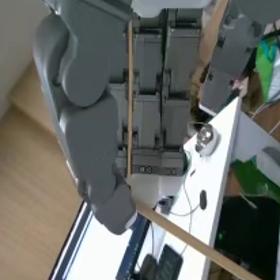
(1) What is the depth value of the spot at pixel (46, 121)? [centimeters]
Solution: 247.8
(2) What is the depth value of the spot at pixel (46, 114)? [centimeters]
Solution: 249.7
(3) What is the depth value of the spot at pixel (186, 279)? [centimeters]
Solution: 59.3
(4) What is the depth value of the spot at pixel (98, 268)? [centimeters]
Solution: 82.3
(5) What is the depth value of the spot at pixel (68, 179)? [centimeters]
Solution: 252.0
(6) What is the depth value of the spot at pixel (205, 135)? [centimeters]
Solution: 81.4
